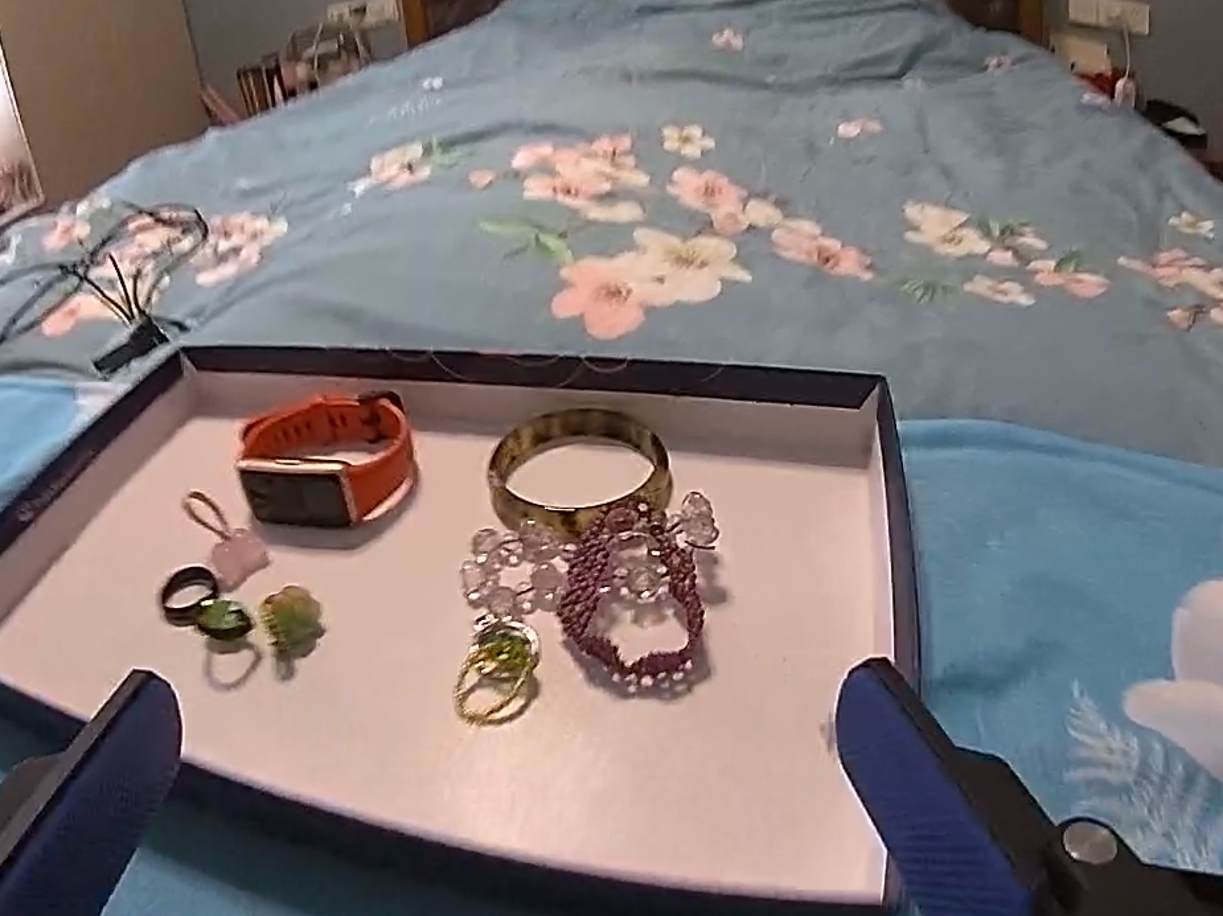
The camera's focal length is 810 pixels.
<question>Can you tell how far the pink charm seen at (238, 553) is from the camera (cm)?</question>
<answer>26.3 cm</answer>
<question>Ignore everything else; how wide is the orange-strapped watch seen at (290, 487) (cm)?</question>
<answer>6.2 cm</answer>
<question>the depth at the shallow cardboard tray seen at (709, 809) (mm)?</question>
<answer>174 mm</answer>
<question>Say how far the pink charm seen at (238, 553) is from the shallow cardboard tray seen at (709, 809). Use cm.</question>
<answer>17.2 cm</answer>
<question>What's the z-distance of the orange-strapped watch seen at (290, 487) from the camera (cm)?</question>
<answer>27.0 cm</answer>
